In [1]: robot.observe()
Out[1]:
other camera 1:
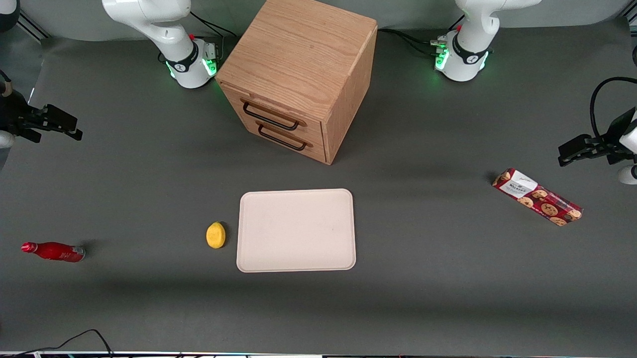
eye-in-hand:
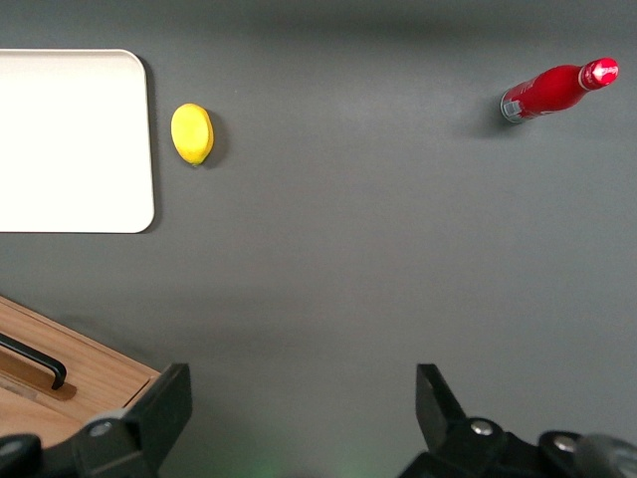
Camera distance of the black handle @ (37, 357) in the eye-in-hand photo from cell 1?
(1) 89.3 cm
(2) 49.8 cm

2

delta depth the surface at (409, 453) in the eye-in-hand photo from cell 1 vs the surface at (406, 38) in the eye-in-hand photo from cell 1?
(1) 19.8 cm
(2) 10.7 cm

2

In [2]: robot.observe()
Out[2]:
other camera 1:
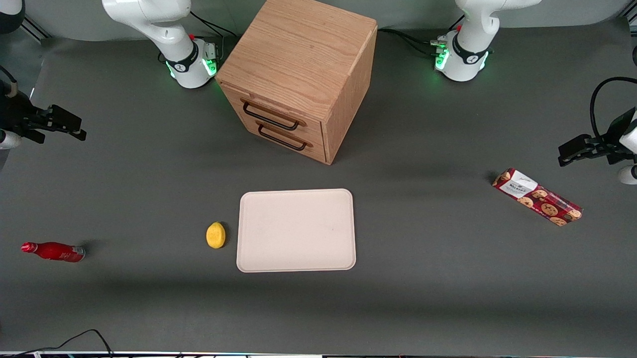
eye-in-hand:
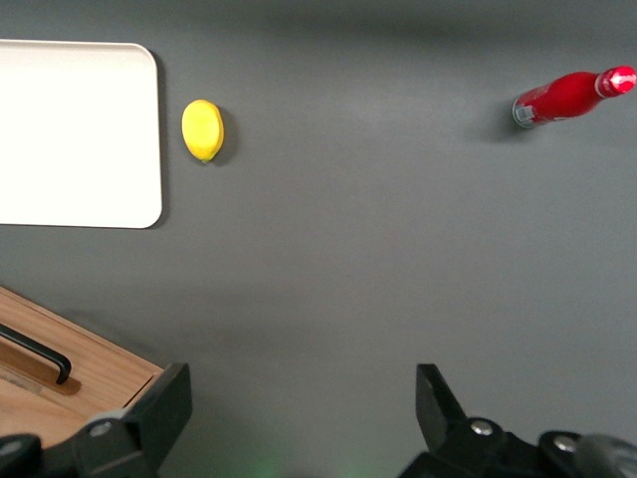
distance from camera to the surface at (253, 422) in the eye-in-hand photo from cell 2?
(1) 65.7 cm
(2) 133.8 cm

1

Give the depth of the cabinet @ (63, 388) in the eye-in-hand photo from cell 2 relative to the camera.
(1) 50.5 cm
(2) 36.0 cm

1

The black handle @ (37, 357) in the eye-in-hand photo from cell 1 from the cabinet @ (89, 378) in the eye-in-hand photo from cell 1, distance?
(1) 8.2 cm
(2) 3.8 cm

1

